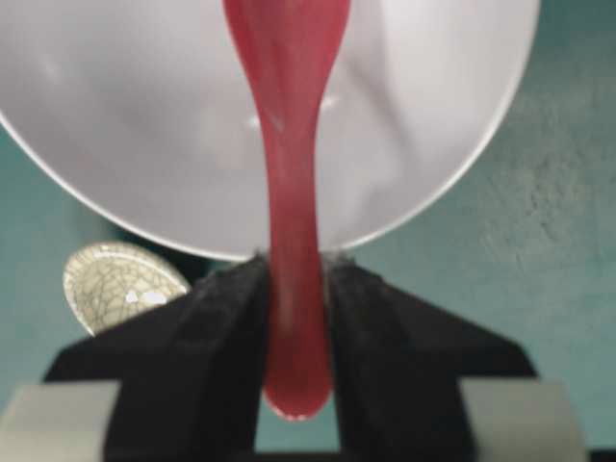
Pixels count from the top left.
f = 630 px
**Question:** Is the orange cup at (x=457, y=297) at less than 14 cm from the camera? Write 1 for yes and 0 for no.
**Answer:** orange cup not found

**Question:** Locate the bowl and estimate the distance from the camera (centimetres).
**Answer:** (x=144, y=116), 22 cm

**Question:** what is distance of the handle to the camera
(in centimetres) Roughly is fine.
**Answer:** 15

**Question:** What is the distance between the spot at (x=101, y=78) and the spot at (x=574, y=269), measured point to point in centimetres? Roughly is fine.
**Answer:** 20

